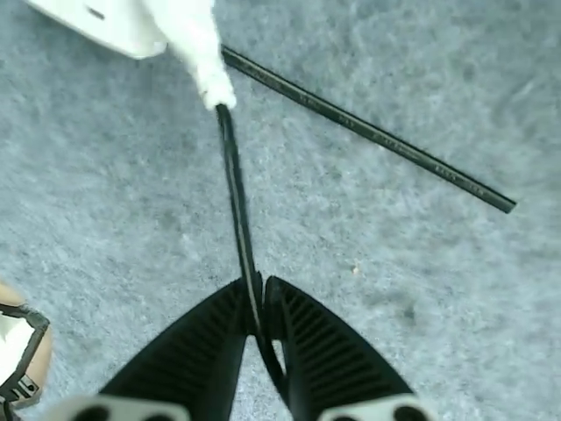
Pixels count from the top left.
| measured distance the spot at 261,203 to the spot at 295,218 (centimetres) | 1.6 |
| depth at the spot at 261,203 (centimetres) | 16.5 |
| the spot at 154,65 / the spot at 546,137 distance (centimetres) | 14.2 |
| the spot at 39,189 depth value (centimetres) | 18.0 |
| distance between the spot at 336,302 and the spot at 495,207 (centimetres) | 7.8 |
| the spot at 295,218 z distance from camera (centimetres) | 16.6 |
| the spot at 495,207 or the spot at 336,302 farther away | spot at 336,302 |
